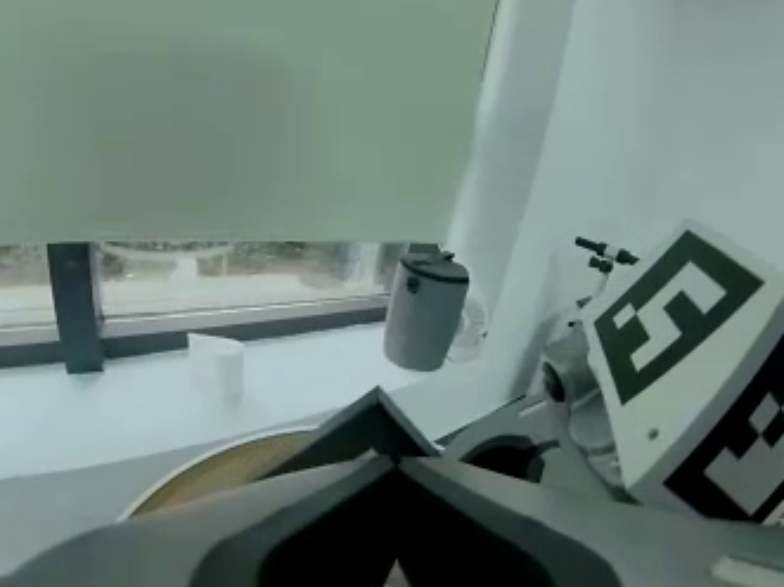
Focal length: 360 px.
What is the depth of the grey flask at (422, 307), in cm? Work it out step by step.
True size ≈ 19.7 cm
Edges: (390, 302), (462, 314)
Size in pixels = √((462 − 390)² + (314 − 302)²) = 73 px
Distance = focal length × true size ÷ size in pixels = 360 × 19.7 ÷ 73 = 97.2 cm
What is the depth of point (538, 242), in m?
1.065
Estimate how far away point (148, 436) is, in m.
0.532
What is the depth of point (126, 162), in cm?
51.0
